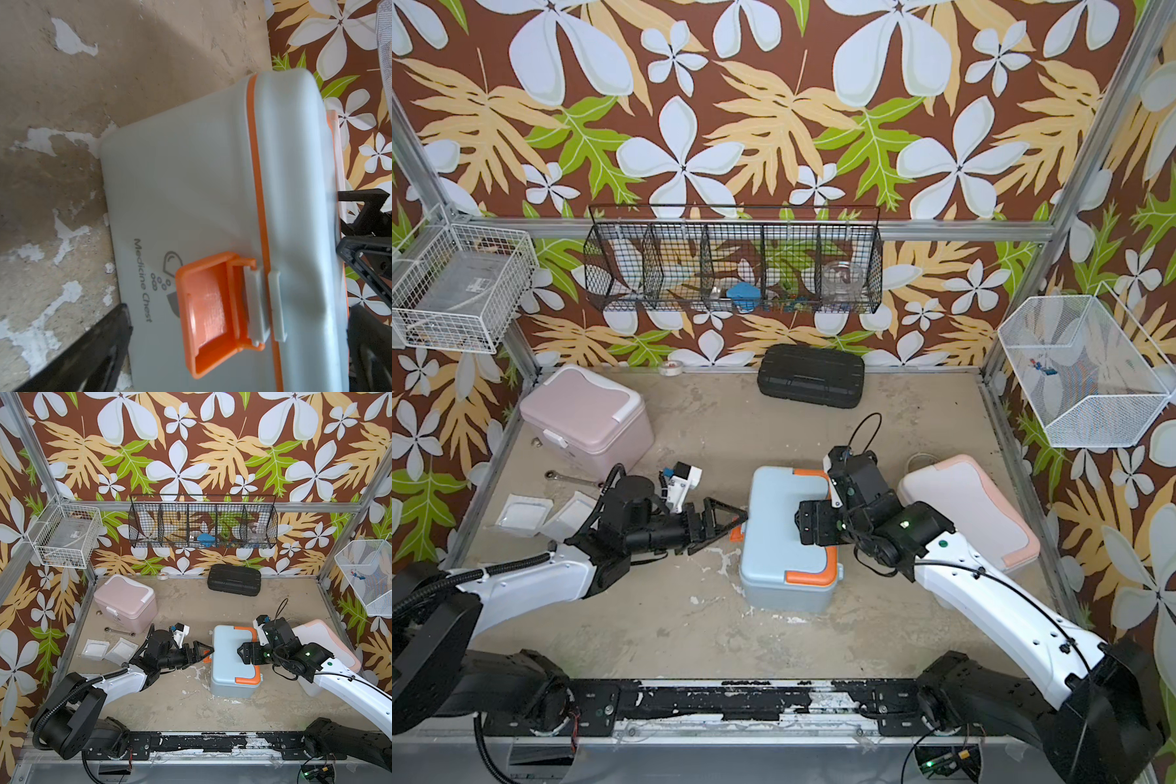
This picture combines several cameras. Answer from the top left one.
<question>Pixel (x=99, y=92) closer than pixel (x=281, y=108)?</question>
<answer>No.</answer>
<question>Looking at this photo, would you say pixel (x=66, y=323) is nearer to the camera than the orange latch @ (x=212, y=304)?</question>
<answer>No.</answer>
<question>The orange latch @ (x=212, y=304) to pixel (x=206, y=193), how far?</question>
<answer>0.052 m.</answer>
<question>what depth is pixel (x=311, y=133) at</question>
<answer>0.089 m.</answer>
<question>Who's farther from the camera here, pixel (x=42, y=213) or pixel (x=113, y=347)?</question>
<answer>Pixel (x=42, y=213).</answer>
